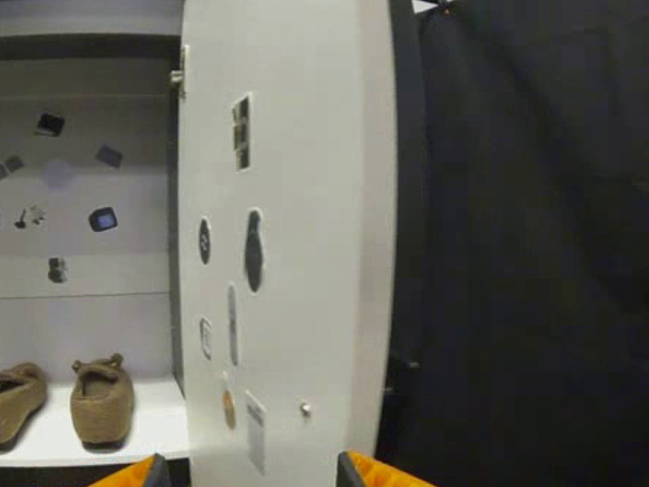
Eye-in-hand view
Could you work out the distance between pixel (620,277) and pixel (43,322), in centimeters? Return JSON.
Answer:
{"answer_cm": 97.2}
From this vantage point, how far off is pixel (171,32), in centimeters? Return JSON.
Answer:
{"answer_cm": 45.4}
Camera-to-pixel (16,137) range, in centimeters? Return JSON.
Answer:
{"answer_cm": 60.6}
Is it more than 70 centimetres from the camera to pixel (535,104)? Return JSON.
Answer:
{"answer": true}
